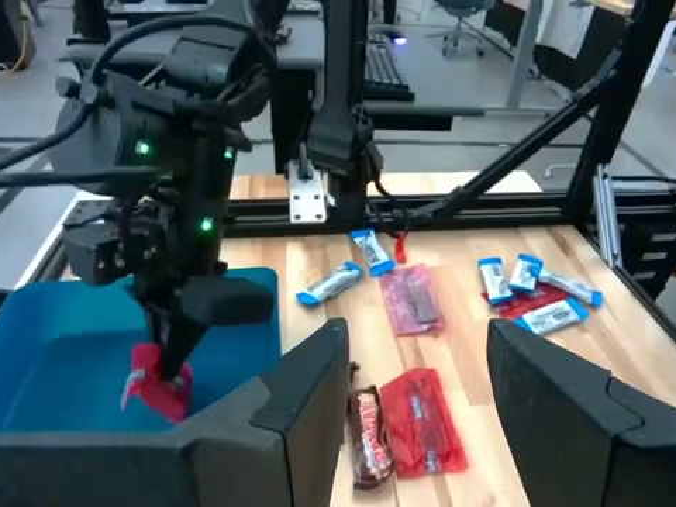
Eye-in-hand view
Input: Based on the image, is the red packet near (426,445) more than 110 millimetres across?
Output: No
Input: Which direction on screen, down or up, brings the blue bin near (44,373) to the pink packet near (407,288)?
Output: Up
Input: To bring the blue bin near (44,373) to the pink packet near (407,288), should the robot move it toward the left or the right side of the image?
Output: Right
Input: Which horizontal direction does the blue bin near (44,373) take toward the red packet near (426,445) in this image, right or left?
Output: Right
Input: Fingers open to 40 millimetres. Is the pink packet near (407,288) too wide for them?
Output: Yes
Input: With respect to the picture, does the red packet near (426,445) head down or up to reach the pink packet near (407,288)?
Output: Up
